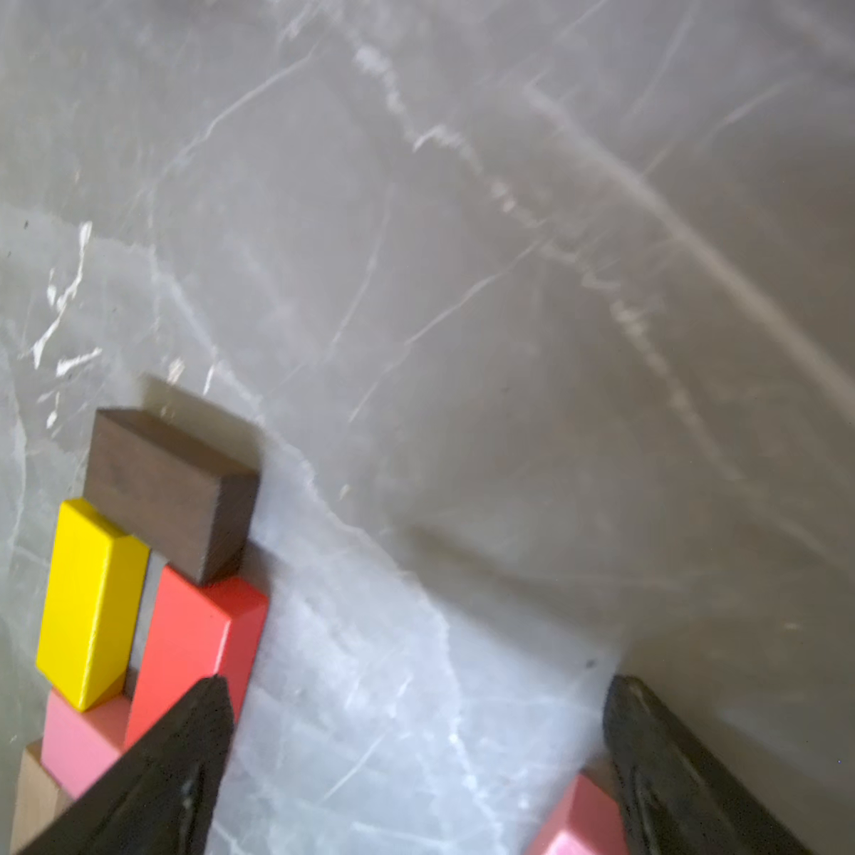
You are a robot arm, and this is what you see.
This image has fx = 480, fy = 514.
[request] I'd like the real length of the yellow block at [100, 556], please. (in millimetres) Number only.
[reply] 62
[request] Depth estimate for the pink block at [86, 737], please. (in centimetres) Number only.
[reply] 15.7
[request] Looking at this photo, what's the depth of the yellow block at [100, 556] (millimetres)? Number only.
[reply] 151
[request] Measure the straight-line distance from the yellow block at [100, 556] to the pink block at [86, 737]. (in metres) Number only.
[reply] 0.058
